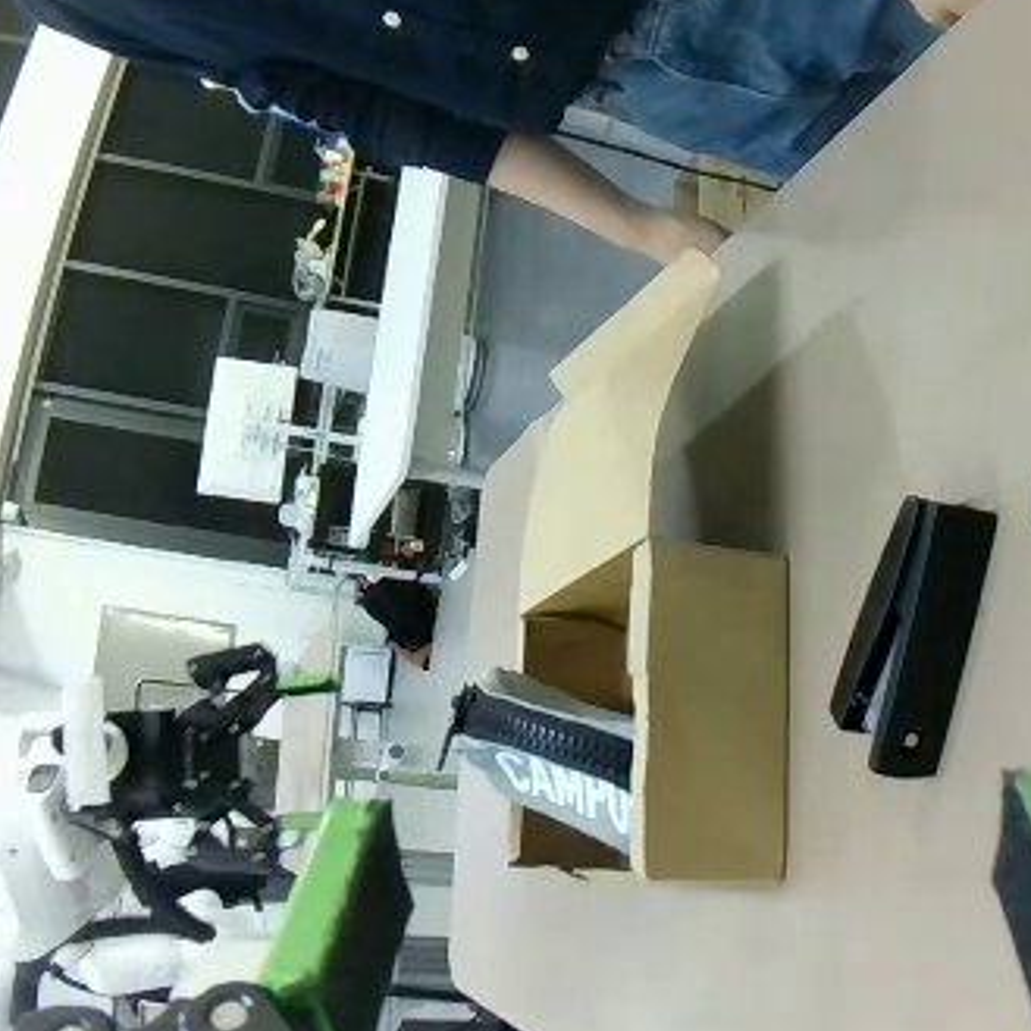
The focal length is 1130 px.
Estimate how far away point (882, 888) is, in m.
0.500
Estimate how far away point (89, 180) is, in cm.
623.8
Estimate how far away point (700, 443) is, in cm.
77.3
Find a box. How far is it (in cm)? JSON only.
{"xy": [662, 631], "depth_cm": 59.3}
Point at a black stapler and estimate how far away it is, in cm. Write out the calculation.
Pixel: (913, 631)
Endpoints: (875, 769), (945, 506)
Apparent size = √((945 − 875)² + (769 − 506)²) = 272 px
Real size ≈ 11.8 cm
Depth = focal length × real size ÷ apparent size = 1130 × 11.8 ÷ 272 = 49.0 cm
